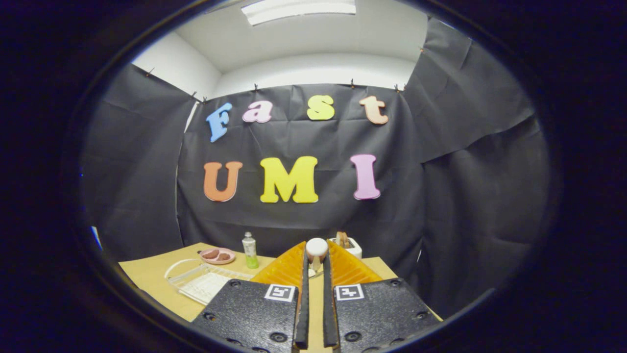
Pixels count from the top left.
The camera is separated from the pink plate at <217, 255> by 25.2 in.
The camera is separated from the small green bottle at <250, 249> by 24.1 in.
The camera is separated from the surface at <227, 103> by 40.9 in.
The camera is separated from the surface at <259, 89> by 41.7 in.
The camera is separated from the surface at <373, 158> by 36.7 in.
The camera is separated from the surface at <239, 96> by 41.6 in.
